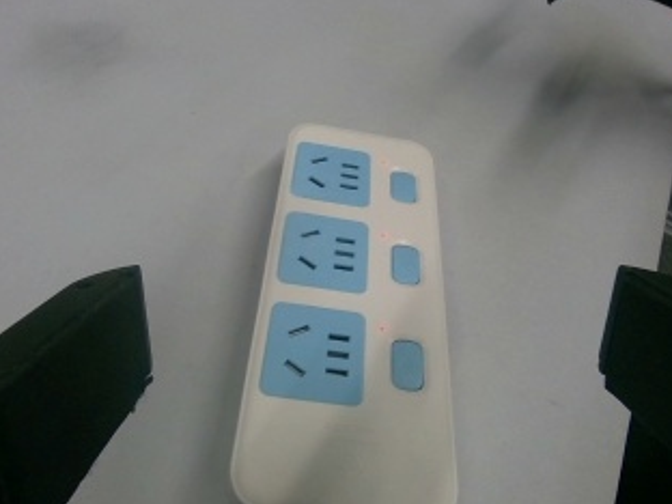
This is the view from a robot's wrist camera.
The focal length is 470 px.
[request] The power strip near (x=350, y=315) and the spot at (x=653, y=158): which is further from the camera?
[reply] Farther: the spot at (x=653, y=158)
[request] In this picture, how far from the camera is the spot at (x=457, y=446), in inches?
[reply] That's 6.9 in.
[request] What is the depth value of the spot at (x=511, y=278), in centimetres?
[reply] Somewhere near 22.4 cm.
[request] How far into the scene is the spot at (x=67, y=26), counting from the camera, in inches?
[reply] I'd estimate 10.9 in.
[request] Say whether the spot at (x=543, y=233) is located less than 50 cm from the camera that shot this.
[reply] yes
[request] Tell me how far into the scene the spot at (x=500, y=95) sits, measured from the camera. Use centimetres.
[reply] Estimated at 30.8 cm.
